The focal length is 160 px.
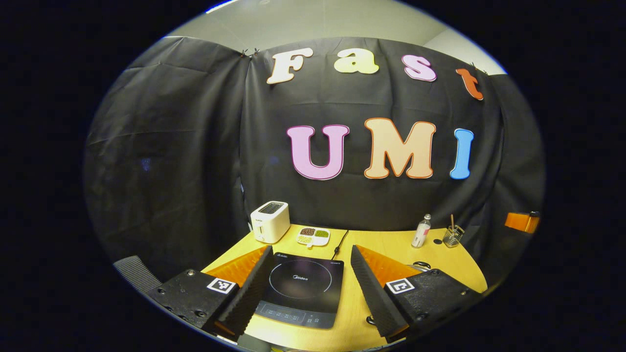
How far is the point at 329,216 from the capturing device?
784 mm

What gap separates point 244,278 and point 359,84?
81.5cm

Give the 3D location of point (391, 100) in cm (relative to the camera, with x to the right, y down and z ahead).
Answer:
(35.2, -41.1, 55.8)

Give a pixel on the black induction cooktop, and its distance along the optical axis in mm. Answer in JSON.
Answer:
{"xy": [301, 292], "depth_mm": 331}

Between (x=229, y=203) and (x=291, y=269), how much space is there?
2.127 ft

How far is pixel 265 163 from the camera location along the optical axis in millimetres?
826

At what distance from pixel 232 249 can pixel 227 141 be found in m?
0.67

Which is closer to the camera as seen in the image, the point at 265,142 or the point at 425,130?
the point at 425,130

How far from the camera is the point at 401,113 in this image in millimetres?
561

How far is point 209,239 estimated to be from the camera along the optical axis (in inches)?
27.41

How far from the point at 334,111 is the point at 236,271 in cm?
72.5

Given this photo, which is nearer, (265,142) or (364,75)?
(364,75)

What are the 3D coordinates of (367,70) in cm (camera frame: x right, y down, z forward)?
(26.0, -60.8, 54.9)

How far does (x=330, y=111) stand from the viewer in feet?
2.15

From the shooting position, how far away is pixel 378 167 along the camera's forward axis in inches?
25.29

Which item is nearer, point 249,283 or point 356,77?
point 249,283

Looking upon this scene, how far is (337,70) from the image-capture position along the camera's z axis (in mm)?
588

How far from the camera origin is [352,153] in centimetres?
67.4

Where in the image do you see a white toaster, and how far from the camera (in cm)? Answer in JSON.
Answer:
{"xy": [269, 228], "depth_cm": 61.1}
